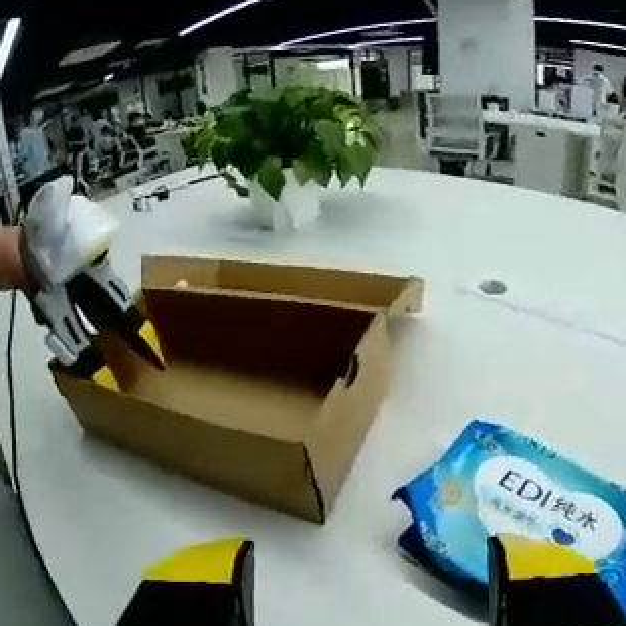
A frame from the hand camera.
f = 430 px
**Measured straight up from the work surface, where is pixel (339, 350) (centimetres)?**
Its height is 4 cm.

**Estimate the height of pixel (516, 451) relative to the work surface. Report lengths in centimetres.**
Its height is 4 cm.

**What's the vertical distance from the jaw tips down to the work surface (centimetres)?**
I'd estimate 15 cm.

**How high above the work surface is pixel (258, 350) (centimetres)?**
It's 3 cm up.

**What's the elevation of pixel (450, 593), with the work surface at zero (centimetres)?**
Its height is 0 cm.

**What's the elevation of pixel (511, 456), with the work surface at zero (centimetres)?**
It's 4 cm up.

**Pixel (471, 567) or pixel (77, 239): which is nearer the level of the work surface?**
It's pixel (471, 567).

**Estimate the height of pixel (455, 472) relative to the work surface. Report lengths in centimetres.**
Its height is 4 cm.

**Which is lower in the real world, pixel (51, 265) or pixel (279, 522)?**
It's pixel (279, 522).

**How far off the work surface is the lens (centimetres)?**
The camera is at 27 cm.

